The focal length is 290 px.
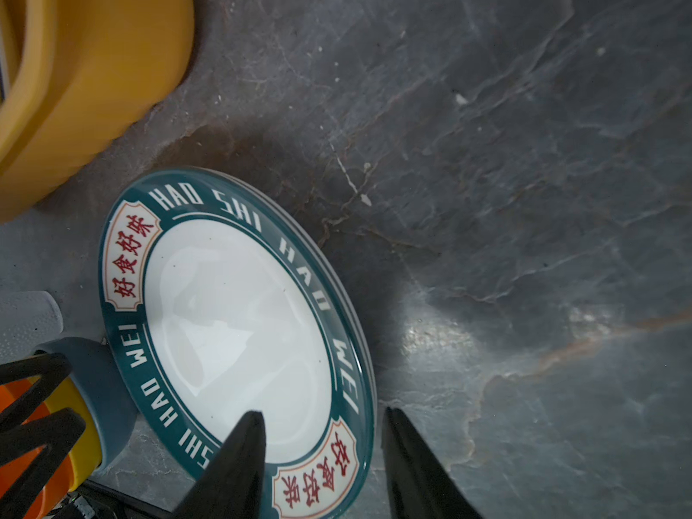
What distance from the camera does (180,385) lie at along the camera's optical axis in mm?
201

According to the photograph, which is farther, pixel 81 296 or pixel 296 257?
pixel 81 296

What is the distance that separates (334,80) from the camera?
122 mm

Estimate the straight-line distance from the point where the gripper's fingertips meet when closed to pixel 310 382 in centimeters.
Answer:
6.0

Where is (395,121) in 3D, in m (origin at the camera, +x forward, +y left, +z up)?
(0.117, -0.019, 0.051)

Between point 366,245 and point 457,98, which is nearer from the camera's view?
point 457,98

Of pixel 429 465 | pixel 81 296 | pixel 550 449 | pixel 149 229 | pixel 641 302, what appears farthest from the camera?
pixel 81 296

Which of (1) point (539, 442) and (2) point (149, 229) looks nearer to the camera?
(1) point (539, 442)

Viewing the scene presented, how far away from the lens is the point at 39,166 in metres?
0.154

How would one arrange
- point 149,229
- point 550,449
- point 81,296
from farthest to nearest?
1. point 81,296
2. point 149,229
3. point 550,449

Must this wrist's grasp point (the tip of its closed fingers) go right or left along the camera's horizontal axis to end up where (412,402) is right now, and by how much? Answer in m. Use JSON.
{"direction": "right", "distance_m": 0.041}

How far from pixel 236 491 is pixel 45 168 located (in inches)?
8.22

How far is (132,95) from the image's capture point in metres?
0.127

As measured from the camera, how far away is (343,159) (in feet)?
0.422

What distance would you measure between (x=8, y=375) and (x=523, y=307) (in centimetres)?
27.9

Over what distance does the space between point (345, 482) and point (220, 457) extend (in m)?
0.093

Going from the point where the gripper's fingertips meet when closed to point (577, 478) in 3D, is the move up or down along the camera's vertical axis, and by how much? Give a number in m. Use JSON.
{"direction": "down", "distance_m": 0.032}

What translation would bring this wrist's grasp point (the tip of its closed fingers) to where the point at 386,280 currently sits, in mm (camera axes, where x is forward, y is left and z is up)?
(41, -27, 41)

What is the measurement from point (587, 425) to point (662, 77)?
0.111 meters

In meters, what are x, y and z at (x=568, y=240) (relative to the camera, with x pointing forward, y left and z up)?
(0.106, -0.075, 0.006)

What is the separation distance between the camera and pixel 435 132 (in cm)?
11.3

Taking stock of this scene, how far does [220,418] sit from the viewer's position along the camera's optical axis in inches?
7.61

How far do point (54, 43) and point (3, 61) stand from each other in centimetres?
14.8

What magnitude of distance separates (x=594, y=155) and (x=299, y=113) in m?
0.109

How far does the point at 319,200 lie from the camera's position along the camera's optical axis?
5.44 inches

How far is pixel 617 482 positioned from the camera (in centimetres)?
12.0

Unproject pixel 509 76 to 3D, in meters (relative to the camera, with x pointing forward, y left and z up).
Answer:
(0.100, -0.053, 0.057)
